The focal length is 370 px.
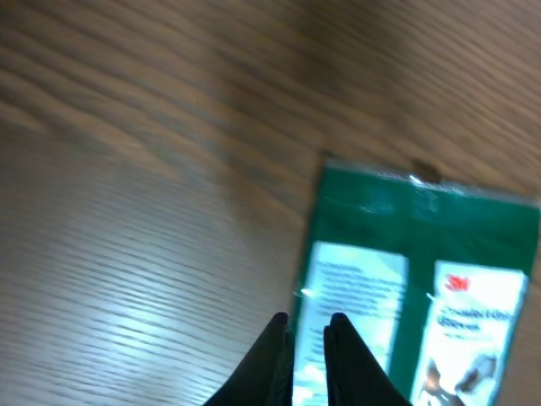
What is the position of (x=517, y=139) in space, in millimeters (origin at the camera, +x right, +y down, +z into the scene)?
(148, -38, 204)

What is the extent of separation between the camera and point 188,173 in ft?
0.611

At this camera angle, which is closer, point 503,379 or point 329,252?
point 329,252

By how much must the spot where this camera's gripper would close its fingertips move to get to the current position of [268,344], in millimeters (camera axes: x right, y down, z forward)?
(-9, -5, -19)

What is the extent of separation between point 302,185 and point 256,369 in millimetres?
135

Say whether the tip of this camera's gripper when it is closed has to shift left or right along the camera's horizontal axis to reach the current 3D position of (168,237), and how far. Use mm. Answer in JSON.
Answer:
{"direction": "left", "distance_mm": 59}

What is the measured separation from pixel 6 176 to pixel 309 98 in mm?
147

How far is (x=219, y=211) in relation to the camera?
189 mm

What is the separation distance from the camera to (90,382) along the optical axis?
19.0 cm

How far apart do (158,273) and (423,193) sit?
0.145 metres

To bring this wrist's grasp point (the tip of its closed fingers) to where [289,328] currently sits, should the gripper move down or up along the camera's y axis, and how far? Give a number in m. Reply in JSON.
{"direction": "down", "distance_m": 0.034}

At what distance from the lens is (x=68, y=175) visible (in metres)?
0.180

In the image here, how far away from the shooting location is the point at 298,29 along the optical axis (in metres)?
0.185

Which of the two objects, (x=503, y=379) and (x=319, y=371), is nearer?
(x=319, y=371)

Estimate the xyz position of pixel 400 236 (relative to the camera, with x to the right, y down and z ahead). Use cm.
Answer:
(7.0, 1.8, 19.2)

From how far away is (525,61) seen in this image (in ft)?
0.657

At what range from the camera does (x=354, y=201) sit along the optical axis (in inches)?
7.51

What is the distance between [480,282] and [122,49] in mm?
222

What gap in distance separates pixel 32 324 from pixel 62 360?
2.3cm

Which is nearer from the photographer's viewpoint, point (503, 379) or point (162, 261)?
point (162, 261)

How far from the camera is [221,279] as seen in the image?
19.2 centimetres

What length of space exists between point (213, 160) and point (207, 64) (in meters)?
0.047

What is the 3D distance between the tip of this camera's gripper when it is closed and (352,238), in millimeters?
103

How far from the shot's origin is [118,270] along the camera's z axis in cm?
18.7

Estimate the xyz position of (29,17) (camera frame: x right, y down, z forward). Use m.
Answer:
(-0.106, -0.082, 0.173)
